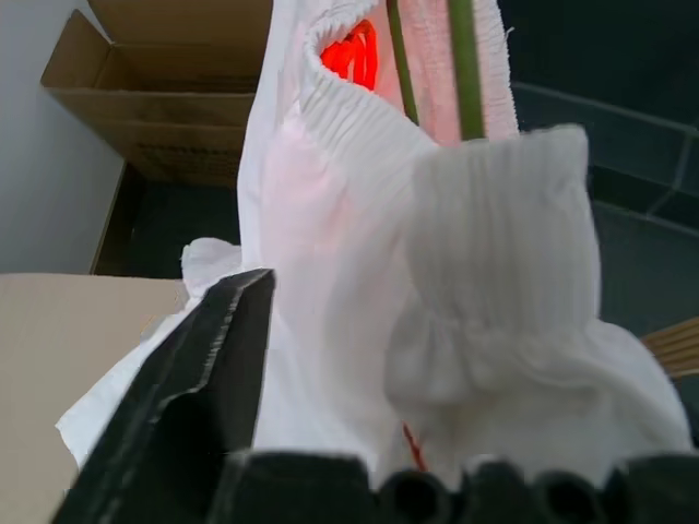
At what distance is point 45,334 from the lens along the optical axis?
32.6 centimetres

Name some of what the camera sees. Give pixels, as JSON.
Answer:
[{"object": "wire hanger", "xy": [466, 66]}]

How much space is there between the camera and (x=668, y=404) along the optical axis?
7.7 centimetres

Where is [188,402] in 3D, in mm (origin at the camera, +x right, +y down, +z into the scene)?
(-23, 21, 64)

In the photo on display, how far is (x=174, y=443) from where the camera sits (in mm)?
63

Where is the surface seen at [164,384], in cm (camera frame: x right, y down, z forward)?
(-2.7, 1.9, 6.4)

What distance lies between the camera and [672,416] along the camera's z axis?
2.97 inches

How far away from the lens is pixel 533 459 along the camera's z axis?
0.272 ft

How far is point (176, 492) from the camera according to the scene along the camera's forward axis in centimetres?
6.1

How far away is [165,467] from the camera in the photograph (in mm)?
60

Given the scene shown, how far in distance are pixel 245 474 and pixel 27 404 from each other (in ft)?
1.12

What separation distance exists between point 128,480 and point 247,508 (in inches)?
0.72

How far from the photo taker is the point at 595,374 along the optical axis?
0.270 ft

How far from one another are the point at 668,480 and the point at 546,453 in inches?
1.36

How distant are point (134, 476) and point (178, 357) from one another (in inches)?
0.69
